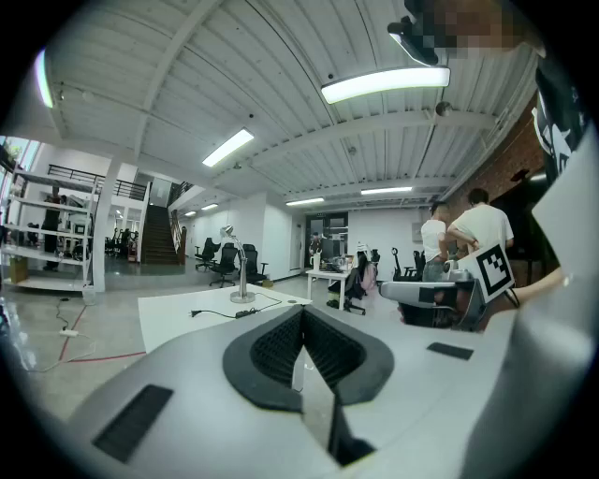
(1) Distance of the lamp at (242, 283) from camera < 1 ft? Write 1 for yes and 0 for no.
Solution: 0
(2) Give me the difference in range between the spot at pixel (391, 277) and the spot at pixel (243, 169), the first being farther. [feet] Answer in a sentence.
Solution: The extra depth of the spot at pixel (391, 277) over the spot at pixel (243, 169) is 4.4 ft.
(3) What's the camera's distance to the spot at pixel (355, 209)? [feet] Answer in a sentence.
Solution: Relative to the camera, the spot at pixel (355, 209) sits at a depth of 15.5 ft.
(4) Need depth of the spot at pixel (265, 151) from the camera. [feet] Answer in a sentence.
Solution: The z-distance from the camera to the spot at pixel (265, 151) is 7.8 ft.
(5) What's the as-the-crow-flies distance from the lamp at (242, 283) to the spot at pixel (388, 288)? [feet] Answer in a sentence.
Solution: The lamp at (242, 283) and the spot at pixel (388, 288) are 2.5 ft apart.
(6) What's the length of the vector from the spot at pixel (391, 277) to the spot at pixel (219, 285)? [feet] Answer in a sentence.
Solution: The estimated distance from the spot at pixel (219, 285) to the spot at pixel (391, 277) is 16.7 ft.
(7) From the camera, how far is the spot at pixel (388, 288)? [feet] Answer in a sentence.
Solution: The spot at pixel (388, 288) appears at a camera distance of 0.6 ft.
